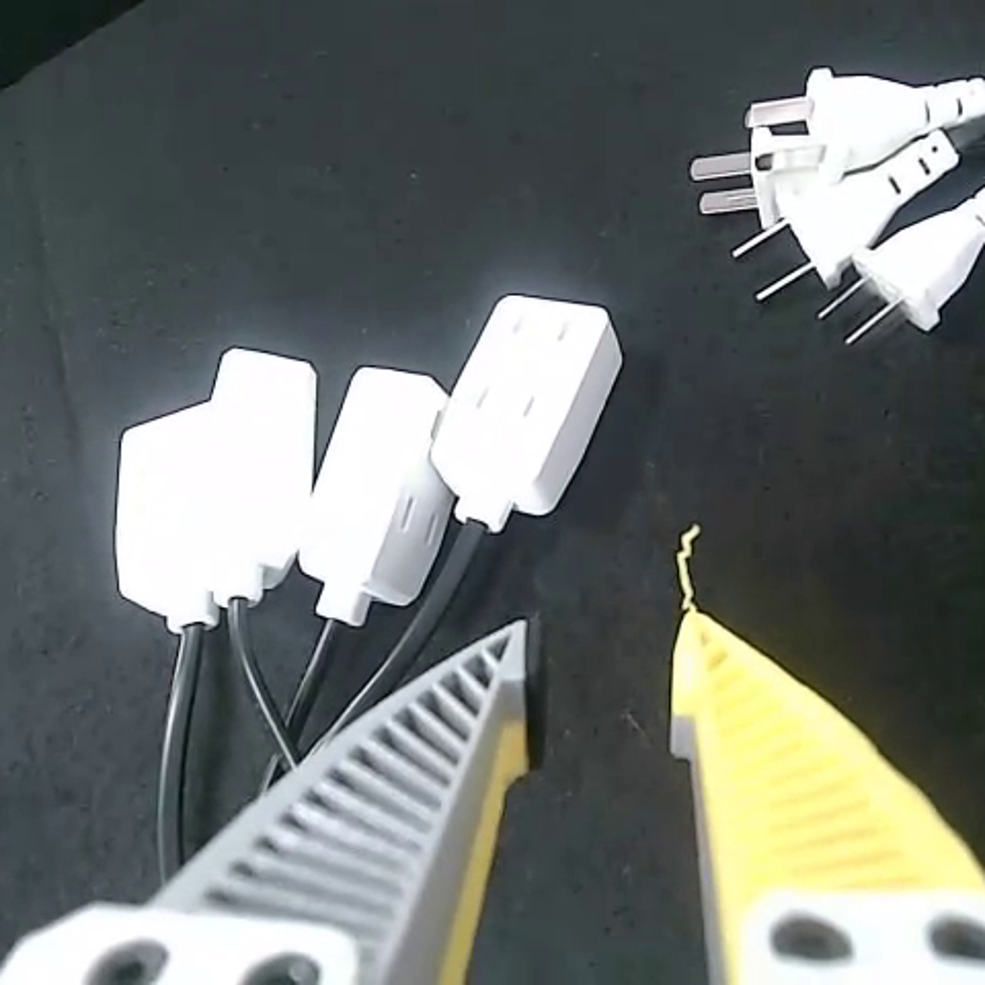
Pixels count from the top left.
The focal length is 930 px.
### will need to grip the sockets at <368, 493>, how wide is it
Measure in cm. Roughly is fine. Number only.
3

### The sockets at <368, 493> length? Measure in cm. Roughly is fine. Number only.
6

